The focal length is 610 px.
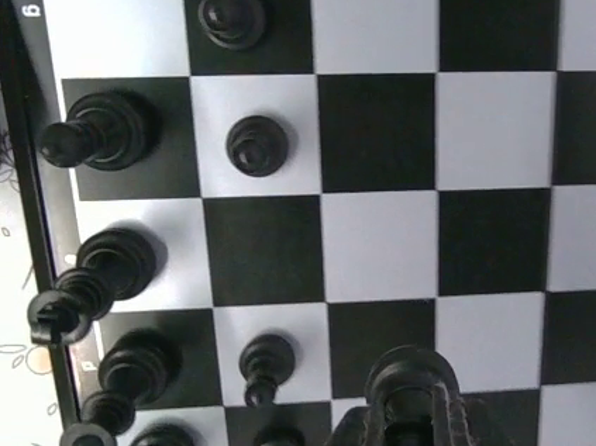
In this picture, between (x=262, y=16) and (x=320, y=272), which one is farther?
(x=320, y=272)

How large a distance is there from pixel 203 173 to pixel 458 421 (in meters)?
0.106

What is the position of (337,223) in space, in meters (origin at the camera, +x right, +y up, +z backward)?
(0.011, 0.000, -0.168)

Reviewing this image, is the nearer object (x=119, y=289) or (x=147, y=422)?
(x=119, y=289)

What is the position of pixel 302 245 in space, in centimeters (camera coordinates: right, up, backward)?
(0.2, -0.6, -17.0)

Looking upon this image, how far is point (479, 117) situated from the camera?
0.515ft

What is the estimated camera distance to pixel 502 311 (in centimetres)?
17.1

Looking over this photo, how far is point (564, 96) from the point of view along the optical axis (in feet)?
0.505

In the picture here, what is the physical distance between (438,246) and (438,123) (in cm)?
3.5

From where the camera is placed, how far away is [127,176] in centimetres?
16.9

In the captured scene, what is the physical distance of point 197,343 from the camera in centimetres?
18.0

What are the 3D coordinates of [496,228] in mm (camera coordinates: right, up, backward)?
(56, -2, -165)

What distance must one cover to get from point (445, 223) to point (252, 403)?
0.239 ft

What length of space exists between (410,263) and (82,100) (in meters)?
0.094

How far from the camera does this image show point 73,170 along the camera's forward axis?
0.555 ft

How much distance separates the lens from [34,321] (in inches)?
5.30

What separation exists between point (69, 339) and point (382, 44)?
10.0 cm

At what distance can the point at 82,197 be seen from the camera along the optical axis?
0.171 m

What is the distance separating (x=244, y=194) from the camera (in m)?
0.168

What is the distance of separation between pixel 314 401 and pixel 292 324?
2.6 centimetres
